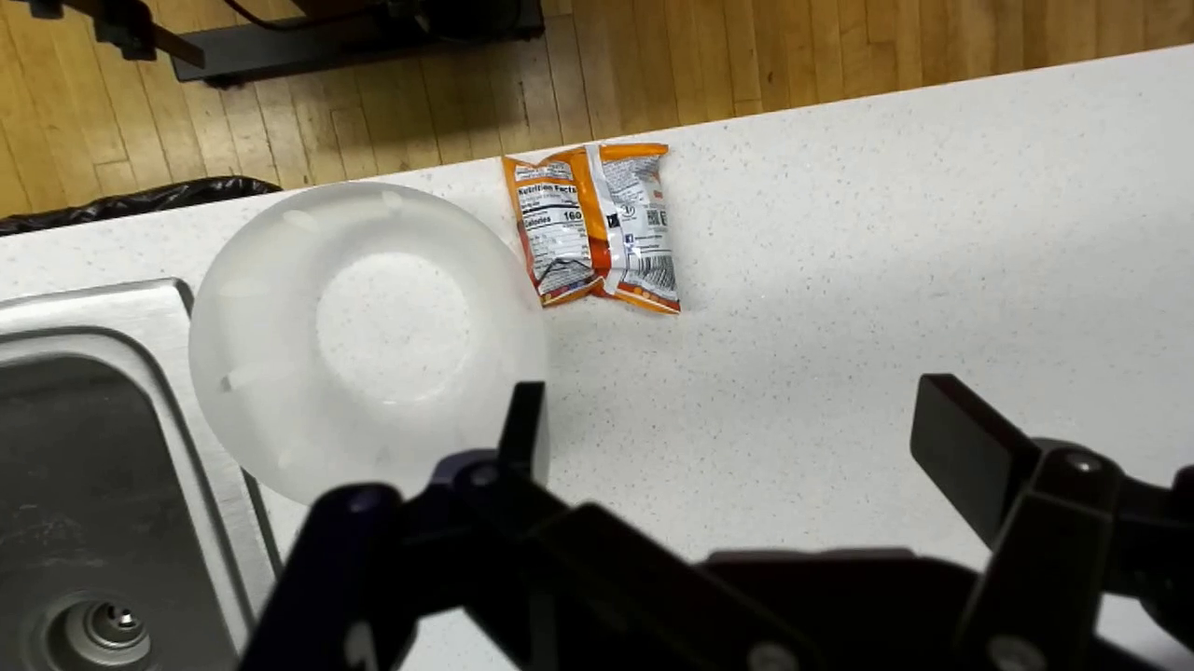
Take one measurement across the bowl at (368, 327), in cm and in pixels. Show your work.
True size: about 19.7 cm
Opposite edges: (189, 351), (543, 329)
Size in pixels = sqrt((543 - 189)^2 + (351 - 329)^2) = 355 px
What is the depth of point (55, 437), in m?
0.495
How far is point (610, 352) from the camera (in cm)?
51.0
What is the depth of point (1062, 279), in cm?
55.9
